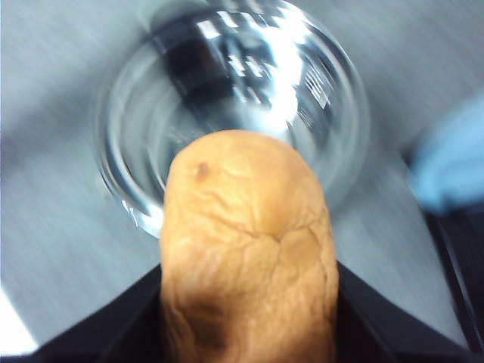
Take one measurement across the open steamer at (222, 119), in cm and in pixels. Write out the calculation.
Physical size ≈ 31.2 cm
Edge pixels: (94, 119), (369, 119)
Apparent size = 369 - 94 = 275 px
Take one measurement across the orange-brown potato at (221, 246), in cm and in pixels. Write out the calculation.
Physical size ≈ 5.1 cm
Edge pixels: (160, 246), (334, 246)
Apparent size = 334 - 160 = 174 px
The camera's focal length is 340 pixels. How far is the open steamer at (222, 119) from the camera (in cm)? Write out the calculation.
Distance = focal length * physical size / apparent size = 340 * 31.2 / 275 = 38.6 cm
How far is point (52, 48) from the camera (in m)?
0.47
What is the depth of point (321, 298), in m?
0.09
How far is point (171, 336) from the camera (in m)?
0.09
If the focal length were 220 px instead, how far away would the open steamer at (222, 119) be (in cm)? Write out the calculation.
Distance = focal length * physical size / apparent size = 220 * 31.2 / 275 = 25.0 cm
